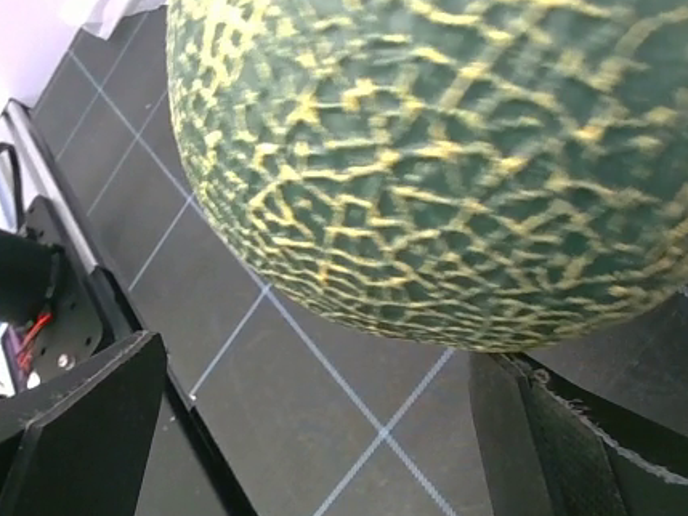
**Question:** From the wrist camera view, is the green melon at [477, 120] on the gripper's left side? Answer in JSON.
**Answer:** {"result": false}

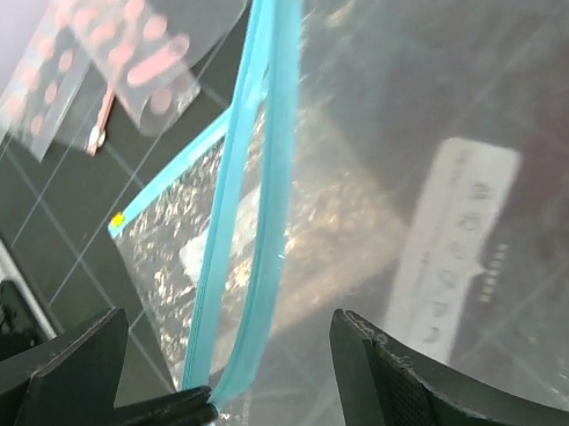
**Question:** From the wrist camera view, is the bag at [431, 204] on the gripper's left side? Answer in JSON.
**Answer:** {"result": false}

